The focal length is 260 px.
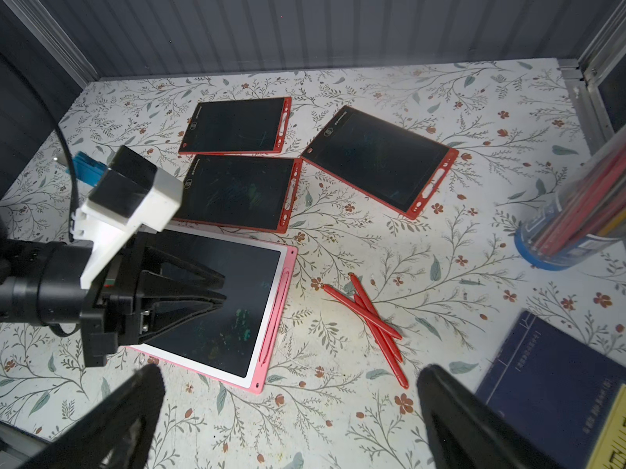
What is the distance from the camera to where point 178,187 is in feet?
0.570

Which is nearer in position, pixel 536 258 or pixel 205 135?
pixel 536 258

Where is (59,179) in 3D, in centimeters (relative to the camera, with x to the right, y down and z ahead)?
(-55.7, -11.3, 53.6)

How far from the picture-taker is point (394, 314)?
347 mm

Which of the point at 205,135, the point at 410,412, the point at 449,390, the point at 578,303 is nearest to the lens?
the point at 449,390

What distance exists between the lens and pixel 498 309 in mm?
336

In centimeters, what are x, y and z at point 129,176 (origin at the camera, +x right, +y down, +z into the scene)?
(-11.0, -3.3, 14.9)

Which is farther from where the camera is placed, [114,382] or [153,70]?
[153,70]

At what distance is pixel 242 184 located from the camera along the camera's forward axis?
1.517 feet

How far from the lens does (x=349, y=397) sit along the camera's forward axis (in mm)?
313

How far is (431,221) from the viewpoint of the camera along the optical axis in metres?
0.396

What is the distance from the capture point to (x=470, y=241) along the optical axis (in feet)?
1.236

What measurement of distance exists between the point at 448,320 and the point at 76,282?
37.7 centimetres

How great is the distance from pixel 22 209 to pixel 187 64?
48.8 centimetres

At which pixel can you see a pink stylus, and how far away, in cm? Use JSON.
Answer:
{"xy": [276, 312], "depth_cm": 36.0}

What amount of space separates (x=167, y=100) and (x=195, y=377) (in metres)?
0.584

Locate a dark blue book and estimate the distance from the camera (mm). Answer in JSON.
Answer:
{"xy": [565, 385], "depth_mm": 287}

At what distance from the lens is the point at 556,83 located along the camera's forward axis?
47.7 centimetres

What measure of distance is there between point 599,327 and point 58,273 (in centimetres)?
52.5
